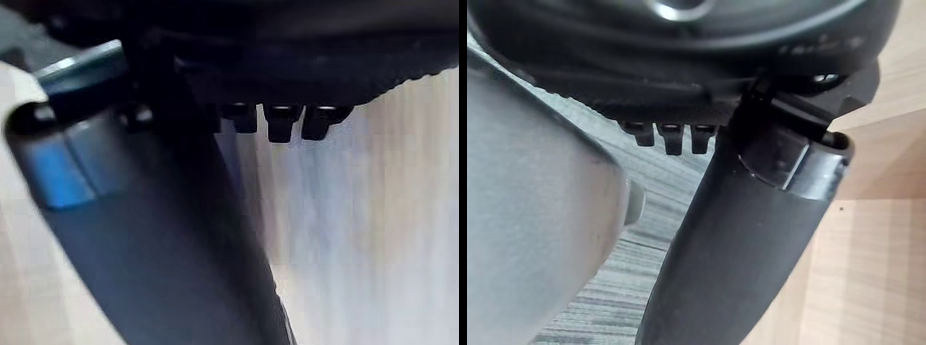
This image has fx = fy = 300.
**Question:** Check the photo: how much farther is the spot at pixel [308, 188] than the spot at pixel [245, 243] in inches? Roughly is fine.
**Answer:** 5 inches.

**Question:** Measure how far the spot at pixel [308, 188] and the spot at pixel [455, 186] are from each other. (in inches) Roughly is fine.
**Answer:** 3 inches.

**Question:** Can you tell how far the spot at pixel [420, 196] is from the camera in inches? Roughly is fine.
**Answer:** 5 inches.

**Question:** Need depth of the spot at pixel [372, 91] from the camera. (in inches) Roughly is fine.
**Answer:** 3 inches.

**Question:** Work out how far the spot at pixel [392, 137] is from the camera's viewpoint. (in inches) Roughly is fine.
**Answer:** 5 inches.

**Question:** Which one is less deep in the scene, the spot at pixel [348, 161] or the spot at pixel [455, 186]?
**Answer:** The spot at pixel [455, 186].

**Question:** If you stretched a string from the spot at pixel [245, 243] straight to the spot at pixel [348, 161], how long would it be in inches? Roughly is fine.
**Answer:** 5 inches.

